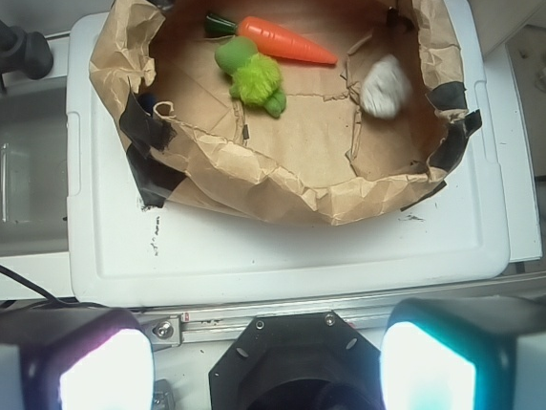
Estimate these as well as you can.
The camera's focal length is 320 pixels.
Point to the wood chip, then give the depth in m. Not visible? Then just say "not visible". not visible
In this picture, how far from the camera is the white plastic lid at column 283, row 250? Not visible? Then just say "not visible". ~0.292 m
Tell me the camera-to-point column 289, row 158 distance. ~0.301 m
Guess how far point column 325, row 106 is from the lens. ~0.309 m
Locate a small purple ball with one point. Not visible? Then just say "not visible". not visible
